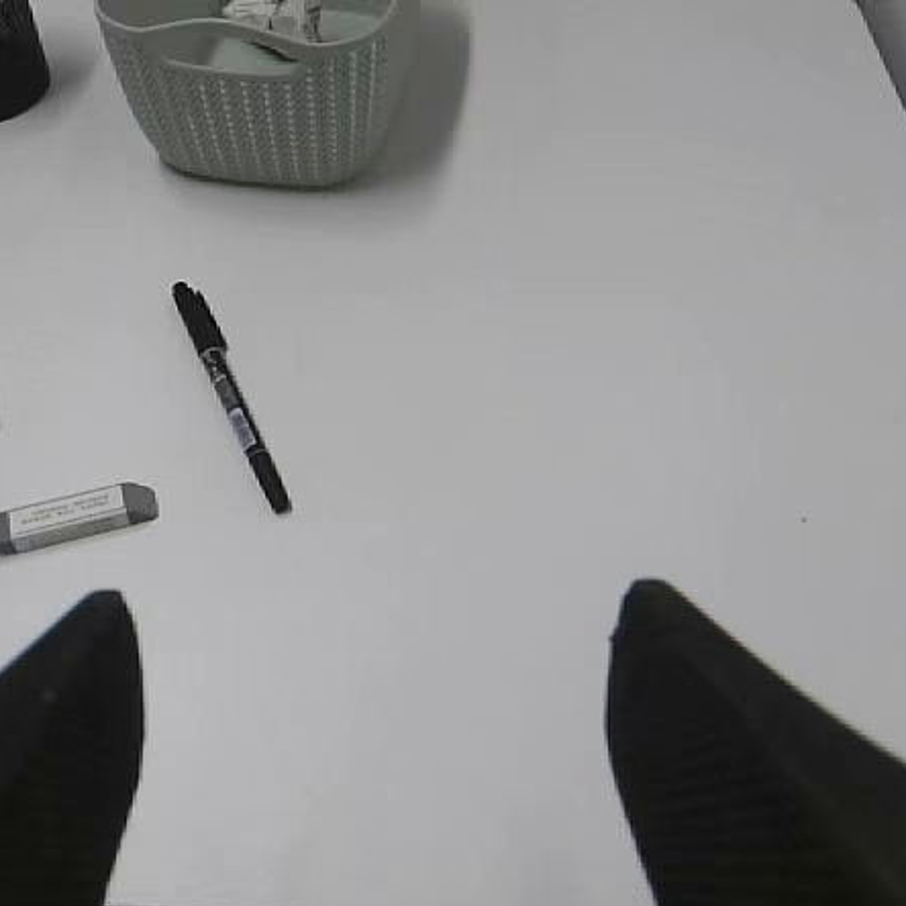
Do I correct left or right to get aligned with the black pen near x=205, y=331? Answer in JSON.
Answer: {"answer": "left"}
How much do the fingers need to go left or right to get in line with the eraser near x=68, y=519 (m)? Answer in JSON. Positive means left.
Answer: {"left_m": 0.118}
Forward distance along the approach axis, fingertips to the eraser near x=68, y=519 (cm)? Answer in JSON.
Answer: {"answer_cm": 25.0}
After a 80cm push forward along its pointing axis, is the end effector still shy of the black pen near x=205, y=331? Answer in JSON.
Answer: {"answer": false}
